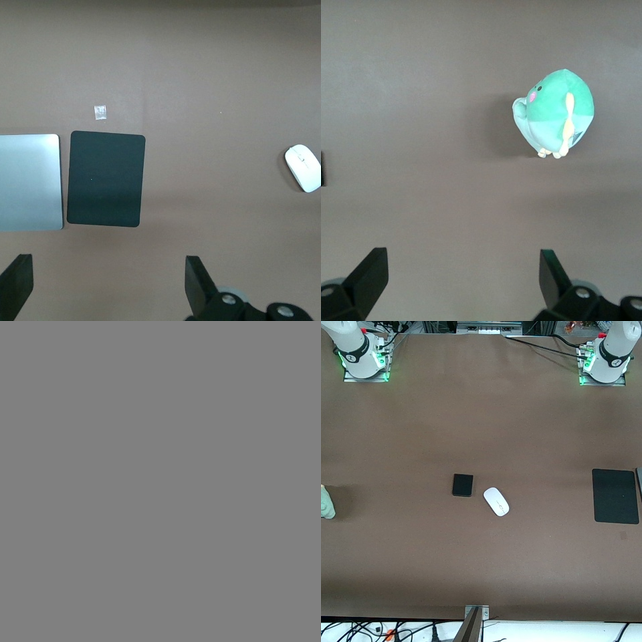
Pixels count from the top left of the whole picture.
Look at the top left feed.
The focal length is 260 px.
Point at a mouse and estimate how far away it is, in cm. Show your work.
Location: (304, 168)
Edges: (292, 146), (318, 188)
Span in pixels = √((318 − 292)² + (188 − 146)²) = 49 px
Physical span ≈ 11.3 cm
Distance = focal length × physical span / span in pixels = 260 × 11.3 / 49 = 60.0 cm
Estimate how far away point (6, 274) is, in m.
0.126
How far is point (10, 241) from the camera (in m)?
0.582
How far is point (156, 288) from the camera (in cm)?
60.3
